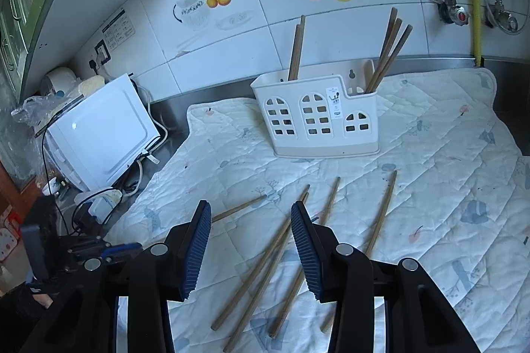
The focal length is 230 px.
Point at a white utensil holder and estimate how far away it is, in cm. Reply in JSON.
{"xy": [321, 115], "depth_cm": 33.3}
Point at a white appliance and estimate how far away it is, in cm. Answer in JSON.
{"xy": [92, 143], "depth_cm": 51.2}
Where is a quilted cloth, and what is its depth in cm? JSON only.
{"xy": [446, 132], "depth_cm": 29.9}
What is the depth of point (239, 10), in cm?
44.4
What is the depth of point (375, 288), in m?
0.063
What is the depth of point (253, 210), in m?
0.334
